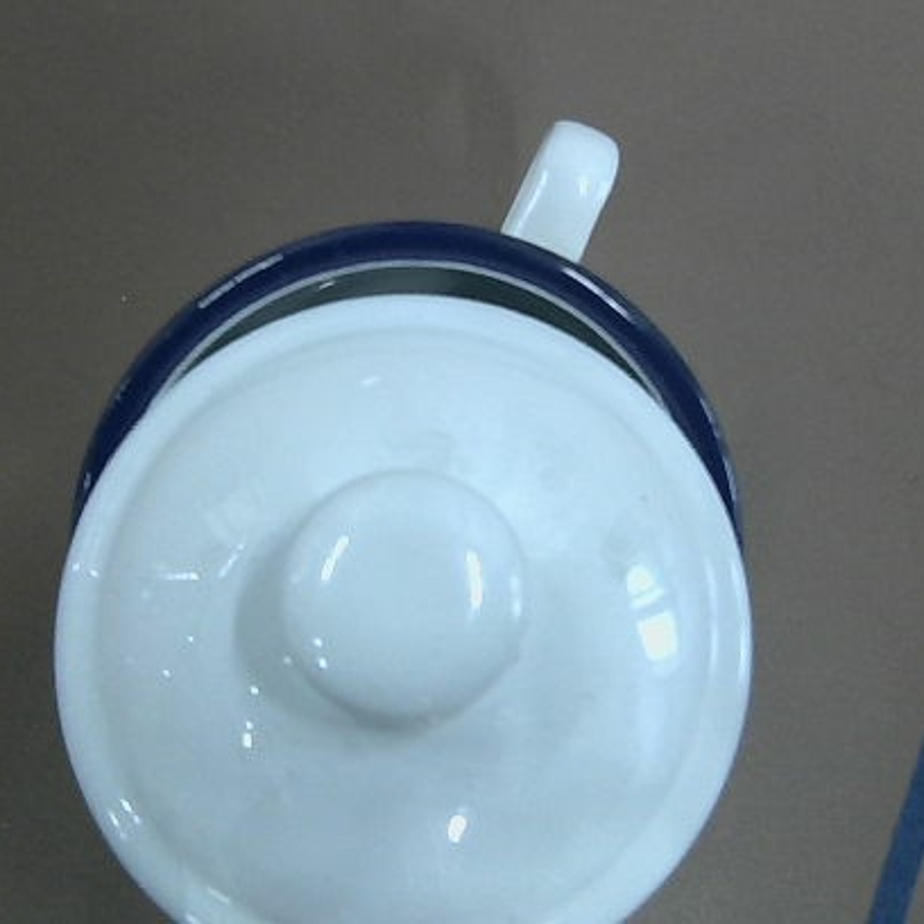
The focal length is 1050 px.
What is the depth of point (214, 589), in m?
0.144
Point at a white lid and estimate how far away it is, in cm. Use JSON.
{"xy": [404, 605], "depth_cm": 13.5}
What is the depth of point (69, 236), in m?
0.266
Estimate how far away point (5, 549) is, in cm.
27.2
